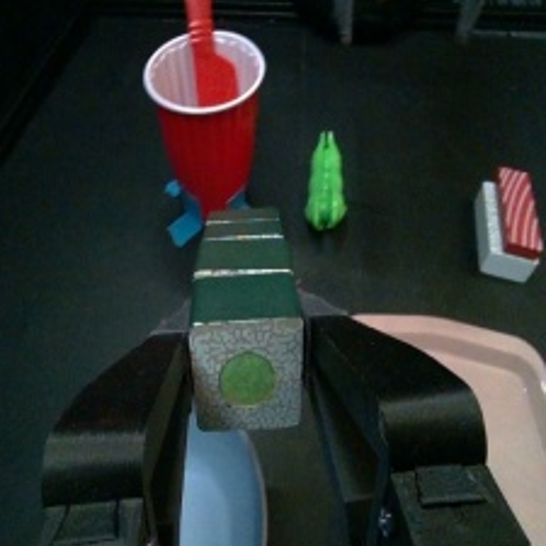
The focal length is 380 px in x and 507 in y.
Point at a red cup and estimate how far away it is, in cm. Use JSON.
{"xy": [209, 149], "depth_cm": 30.7}
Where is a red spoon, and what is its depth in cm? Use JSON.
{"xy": [217, 78], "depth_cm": 34.0}
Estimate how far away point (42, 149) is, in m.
0.455
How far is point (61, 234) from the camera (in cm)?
38.5
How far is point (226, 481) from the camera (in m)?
0.248
